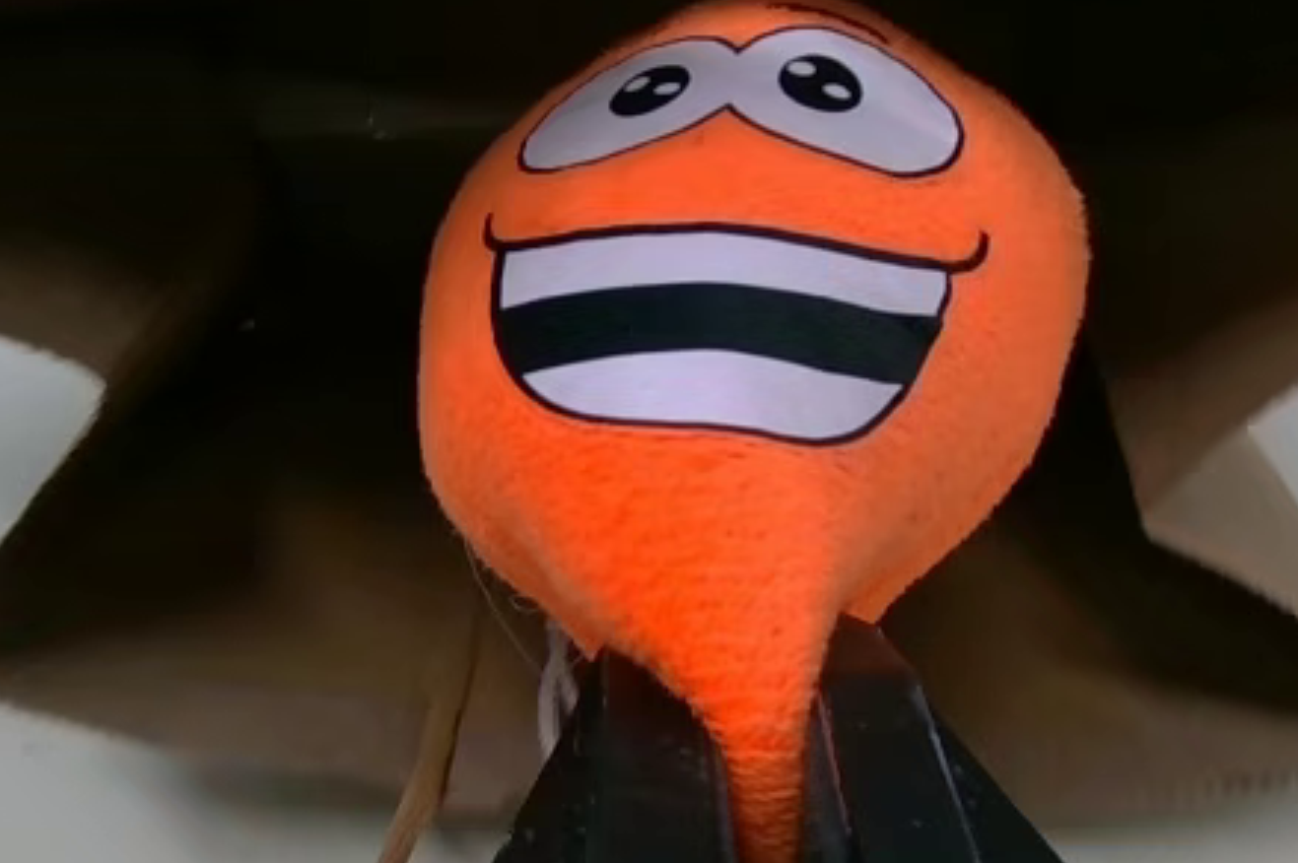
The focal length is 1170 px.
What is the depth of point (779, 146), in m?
0.10
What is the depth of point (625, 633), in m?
0.08
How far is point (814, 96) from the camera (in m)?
0.11
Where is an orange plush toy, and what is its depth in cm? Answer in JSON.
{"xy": [761, 285], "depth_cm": 9.5}
